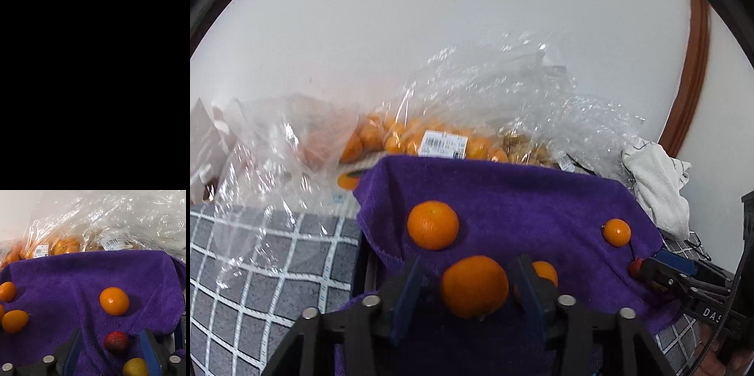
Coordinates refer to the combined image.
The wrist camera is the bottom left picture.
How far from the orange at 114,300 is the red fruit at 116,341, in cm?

4.7 centimeters

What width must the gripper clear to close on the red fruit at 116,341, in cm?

2.5 centimeters

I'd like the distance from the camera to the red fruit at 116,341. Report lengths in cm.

13.0 centimeters

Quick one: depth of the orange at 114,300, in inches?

6.2 inches

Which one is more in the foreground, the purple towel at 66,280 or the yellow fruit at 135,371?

the yellow fruit

